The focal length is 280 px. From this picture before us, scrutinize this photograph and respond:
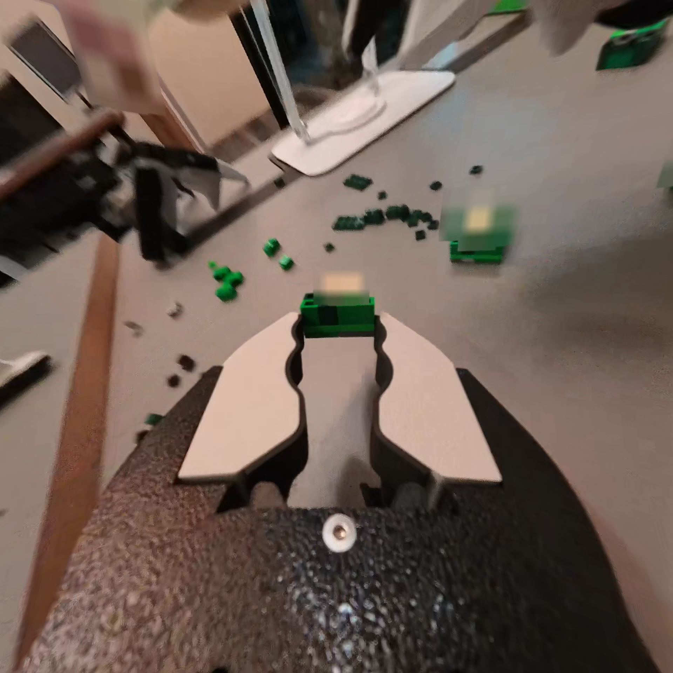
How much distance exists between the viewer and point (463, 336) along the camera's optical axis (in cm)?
16.7

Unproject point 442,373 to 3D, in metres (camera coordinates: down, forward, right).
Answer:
(0.012, 0.091, 0.034)

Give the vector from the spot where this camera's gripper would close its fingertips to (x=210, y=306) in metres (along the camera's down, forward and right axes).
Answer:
(-0.020, 0.128, -0.122)

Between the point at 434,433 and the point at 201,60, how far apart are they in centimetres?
391.0

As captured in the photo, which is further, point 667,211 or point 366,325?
point 667,211

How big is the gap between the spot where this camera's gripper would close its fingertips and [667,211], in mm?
202

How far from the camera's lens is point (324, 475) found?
0.152 m

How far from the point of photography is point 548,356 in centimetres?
14.5

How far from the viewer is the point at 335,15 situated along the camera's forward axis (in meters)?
2.500

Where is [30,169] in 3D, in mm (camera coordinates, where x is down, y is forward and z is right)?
(-641, 1084, -1175)

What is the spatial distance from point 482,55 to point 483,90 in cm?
10.5

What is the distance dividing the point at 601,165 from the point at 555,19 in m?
0.169

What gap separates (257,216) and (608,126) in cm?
32.9

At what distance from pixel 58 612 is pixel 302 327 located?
96mm

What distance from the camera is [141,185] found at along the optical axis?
312 mm

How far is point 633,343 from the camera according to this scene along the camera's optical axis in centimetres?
13.5

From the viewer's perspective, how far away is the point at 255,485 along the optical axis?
0.212 feet

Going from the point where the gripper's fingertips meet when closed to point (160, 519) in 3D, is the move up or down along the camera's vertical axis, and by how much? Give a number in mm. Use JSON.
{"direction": "down", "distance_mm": 44}

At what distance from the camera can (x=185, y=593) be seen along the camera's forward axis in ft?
0.140

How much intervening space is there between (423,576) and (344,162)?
15.11 inches

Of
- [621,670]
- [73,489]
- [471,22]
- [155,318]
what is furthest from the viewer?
[155,318]

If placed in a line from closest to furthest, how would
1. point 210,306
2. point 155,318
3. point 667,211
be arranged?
point 667,211 < point 210,306 < point 155,318

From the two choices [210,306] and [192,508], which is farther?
[210,306]

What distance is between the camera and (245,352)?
0.100m

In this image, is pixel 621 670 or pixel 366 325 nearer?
pixel 621 670

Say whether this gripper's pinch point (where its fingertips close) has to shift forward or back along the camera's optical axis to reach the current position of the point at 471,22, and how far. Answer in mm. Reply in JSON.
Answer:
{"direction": "back", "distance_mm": 68}

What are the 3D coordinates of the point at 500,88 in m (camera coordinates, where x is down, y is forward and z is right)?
(-0.266, 0.303, 0.176)
